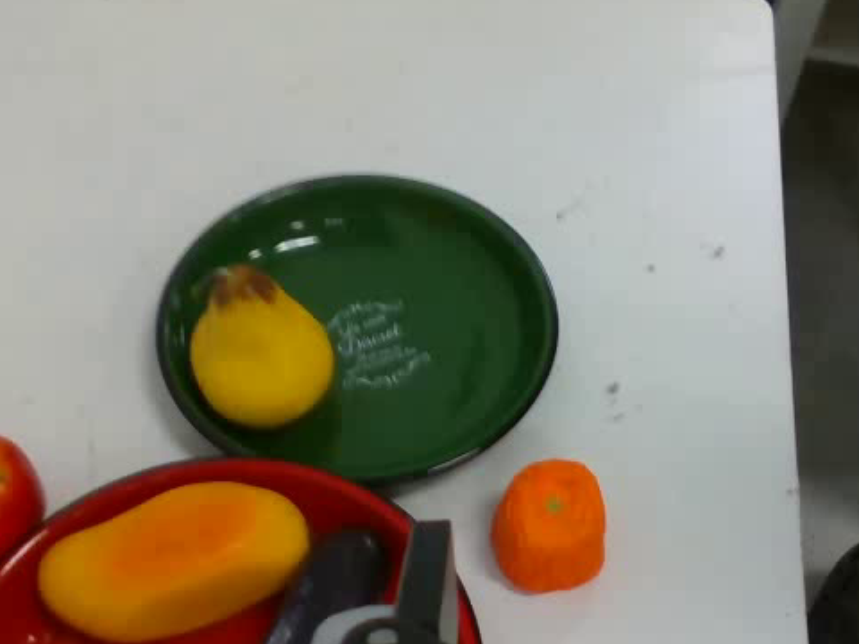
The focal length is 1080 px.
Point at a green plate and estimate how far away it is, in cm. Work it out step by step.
Pixel: (432, 297)
Edges: (168, 283), (549, 367)
Size in pixels = √((549 − 168)² + (367 − 283)²) = 390 px
Real size ≈ 21.8 cm
Depth = focal length × real size ÷ size in pixels = 1080 × 21.8 ÷ 390 = 60.4 cm
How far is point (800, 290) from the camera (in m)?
1.388
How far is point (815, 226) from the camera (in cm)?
145.4
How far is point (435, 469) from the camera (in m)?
0.558
